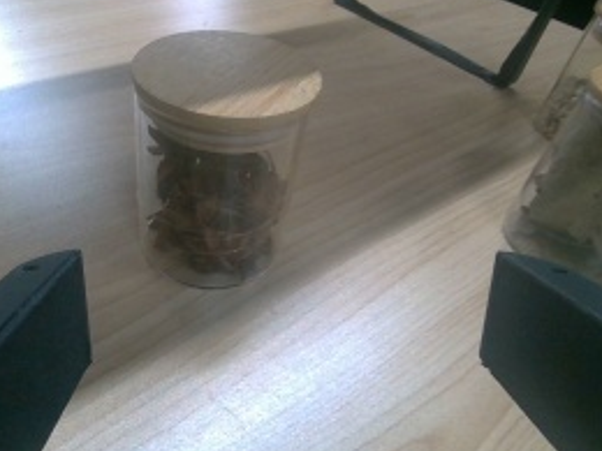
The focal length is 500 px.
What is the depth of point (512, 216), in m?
0.260
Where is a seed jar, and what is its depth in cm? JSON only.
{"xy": [228, 86], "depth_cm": 16.8}
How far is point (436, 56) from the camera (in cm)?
42.5
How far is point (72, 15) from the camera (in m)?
0.404
